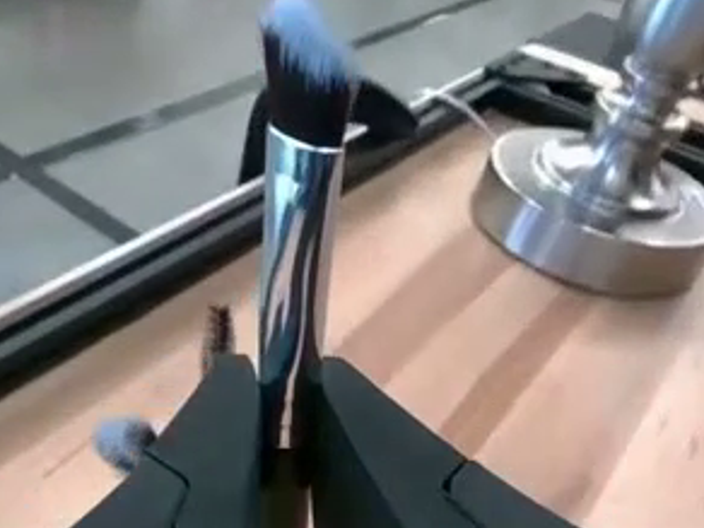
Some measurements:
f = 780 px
(1) Straight-line distance, the spot at <73, 182> to the spot at <526, 382> in cm?
Solution: 176.2
(2) I need the depth offset of the spot at <403, 396> relative to the spot at <92, 485>, please. [cm]
Solution: 7.4
(3) Estimate the distance from the camera to the spot at <620, 345>. [cm]
Solution: 39.0
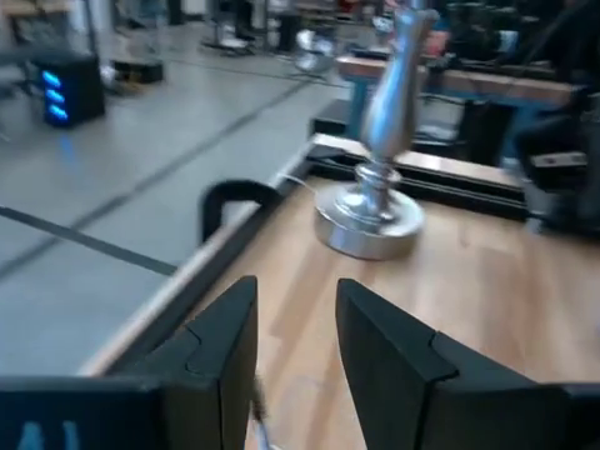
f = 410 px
(4) Straight-line distance, the spot at <95, 155> to the spot at <133, 99> in cm?
Solution: 137.2
(5) Estimate the distance from the camera to the spot at <528, 49>. [cm]
Solution: 132.7
